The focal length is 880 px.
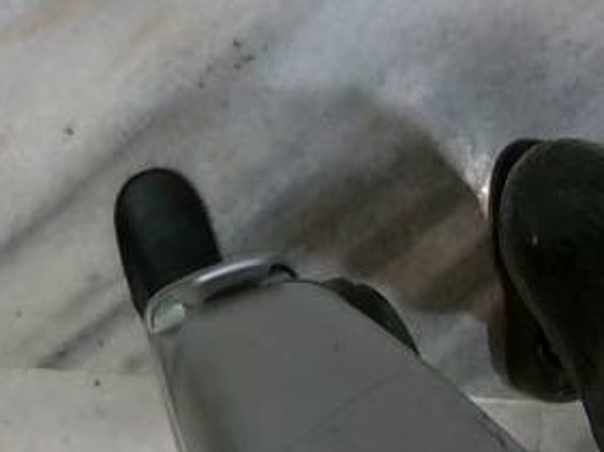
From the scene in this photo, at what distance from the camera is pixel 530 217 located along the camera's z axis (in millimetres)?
102

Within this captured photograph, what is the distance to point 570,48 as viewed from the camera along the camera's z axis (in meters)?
0.68

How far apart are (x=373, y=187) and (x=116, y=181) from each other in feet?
0.63

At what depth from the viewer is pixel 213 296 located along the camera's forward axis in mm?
405

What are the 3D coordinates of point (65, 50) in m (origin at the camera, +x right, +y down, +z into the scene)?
(-0.172, -0.126, 0.607)

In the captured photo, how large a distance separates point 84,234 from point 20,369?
4.40 inches

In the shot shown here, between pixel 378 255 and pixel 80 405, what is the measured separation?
251 millimetres

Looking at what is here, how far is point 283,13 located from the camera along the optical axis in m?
0.63

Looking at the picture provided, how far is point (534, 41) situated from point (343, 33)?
14.6cm

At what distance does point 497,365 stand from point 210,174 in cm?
26.7

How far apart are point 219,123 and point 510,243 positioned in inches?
21.46

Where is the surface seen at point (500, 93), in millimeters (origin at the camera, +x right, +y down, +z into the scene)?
(148, -101, 673)

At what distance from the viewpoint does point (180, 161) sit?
639 mm

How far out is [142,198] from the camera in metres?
0.61

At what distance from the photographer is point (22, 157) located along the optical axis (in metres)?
0.62

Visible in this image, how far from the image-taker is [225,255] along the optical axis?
2.154ft

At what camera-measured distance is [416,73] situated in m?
0.66

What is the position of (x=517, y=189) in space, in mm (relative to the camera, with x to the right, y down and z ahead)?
(25, -4, 105)
